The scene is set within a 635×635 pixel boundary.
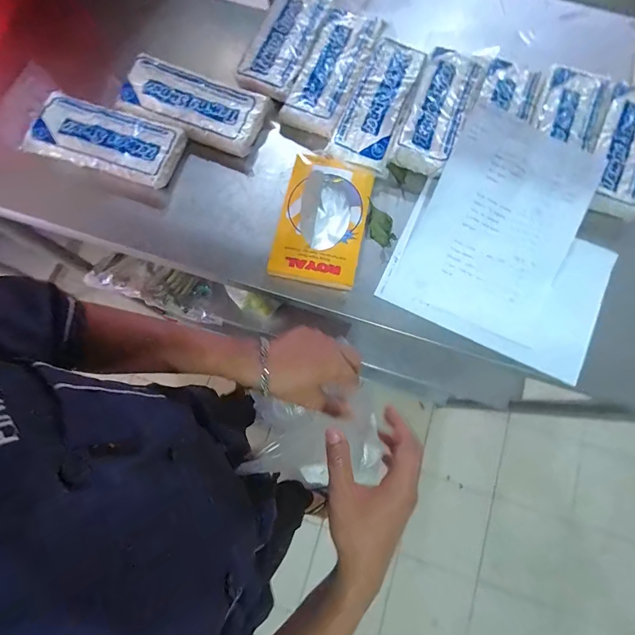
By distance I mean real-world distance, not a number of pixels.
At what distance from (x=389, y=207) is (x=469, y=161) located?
12.9 centimetres

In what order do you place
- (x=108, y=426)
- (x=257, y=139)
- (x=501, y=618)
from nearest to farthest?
(x=108, y=426), (x=257, y=139), (x=501, y=618)

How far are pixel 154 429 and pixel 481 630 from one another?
166.6 cm

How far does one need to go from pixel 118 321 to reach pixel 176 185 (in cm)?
25.3

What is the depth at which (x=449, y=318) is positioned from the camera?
506 millimetres

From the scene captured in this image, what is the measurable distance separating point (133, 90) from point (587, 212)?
0.683 meters

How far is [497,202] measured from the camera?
517 mm

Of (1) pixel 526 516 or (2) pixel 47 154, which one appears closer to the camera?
(2) pixel 47 154

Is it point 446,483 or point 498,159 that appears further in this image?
point 446,483

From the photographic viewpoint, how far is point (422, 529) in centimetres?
137.3

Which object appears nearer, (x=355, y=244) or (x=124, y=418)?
(x=124, y=418)

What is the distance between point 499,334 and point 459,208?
190 mm

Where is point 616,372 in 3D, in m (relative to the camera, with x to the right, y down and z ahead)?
(0.485, 0.090, 0.583)

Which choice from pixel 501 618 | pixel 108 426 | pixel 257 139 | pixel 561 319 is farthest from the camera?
pixel 501 618

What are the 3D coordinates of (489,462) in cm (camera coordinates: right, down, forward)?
(65.6, 55.5, 137.1)

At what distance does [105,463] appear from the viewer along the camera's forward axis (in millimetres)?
230

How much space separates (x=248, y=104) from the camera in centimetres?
53.5

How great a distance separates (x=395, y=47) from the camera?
557mm

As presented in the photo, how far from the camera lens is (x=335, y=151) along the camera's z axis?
1.726ft

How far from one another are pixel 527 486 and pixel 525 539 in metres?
0.197

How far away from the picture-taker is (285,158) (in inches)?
21.42

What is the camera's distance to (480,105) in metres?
0.535

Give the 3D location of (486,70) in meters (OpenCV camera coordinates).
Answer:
(0.258, -0.378, 0.551)
